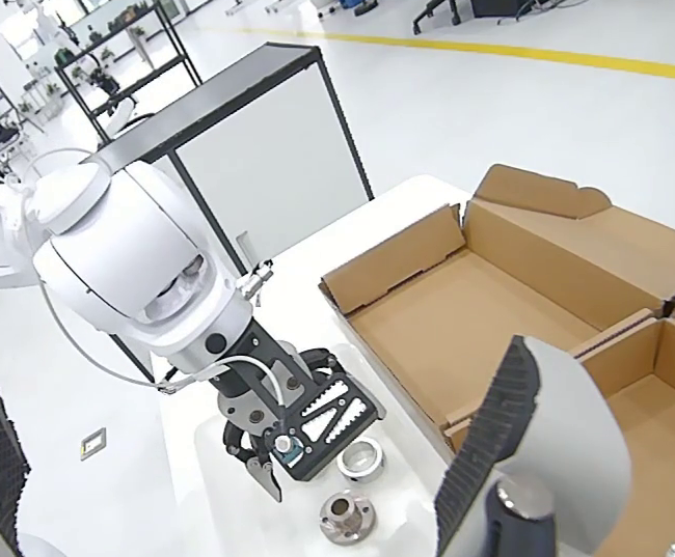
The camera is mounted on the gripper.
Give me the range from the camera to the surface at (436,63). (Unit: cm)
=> 342.0 centimeters
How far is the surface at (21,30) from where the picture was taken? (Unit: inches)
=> 203.8 inches
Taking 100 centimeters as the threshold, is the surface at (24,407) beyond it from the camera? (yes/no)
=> yes
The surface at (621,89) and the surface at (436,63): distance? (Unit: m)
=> 1.330 meters
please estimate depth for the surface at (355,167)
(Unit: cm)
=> 120.7 centimeters
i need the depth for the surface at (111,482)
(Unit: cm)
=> 146.6 centimeters
